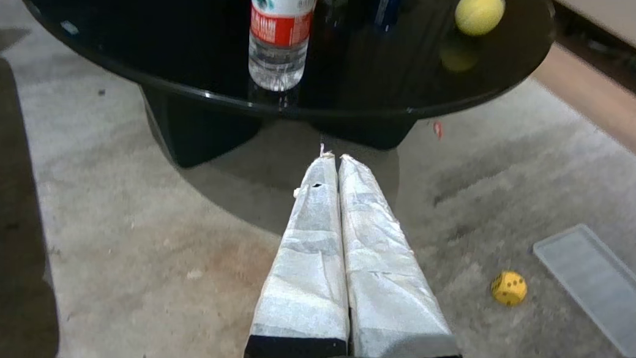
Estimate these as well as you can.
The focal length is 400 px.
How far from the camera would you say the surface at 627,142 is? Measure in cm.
125.5
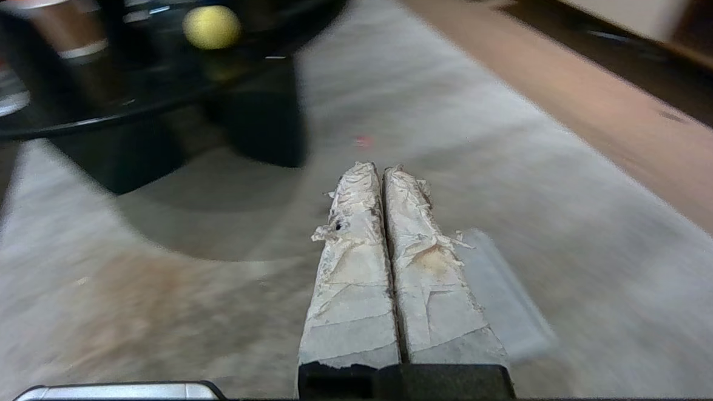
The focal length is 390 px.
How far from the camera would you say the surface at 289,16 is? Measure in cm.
71.4
